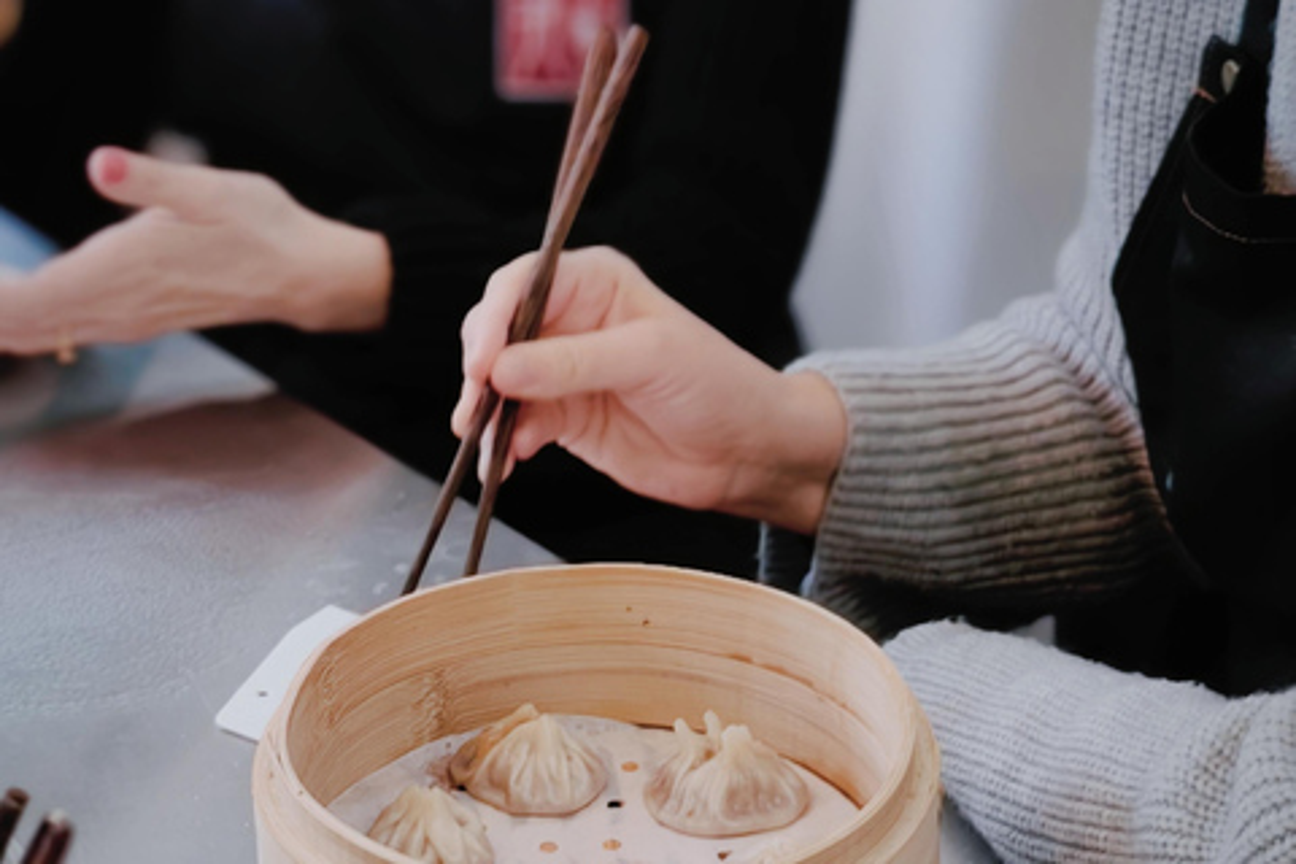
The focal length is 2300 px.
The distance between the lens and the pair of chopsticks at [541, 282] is 86.9 cm.
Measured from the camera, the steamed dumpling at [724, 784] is 74.4 cm away.
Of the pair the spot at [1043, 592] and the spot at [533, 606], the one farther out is the spot at [1043, 592].
